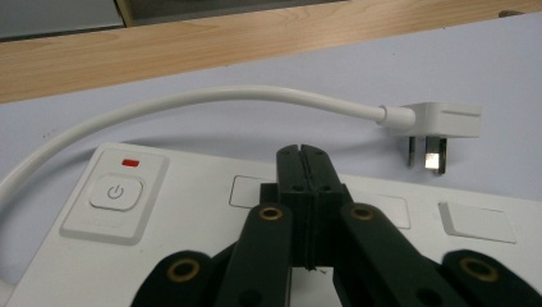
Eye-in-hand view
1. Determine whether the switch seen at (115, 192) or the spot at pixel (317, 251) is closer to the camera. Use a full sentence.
In this photo, of the switch seen at (115, 192) and the spot at pixel (317, 251), the one closer to the camera is the spot at pixel (317, 251).
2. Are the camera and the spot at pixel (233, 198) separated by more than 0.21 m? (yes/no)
No.
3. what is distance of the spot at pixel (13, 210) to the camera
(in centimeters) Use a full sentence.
The spot at pixel (13, 210) is at a depth of 12.7 cm.
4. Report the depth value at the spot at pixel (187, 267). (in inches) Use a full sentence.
The spot at pixel (187, 267) lies at roughly 2.3 in from the camera.
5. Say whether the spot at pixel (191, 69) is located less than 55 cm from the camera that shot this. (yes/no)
Yes.
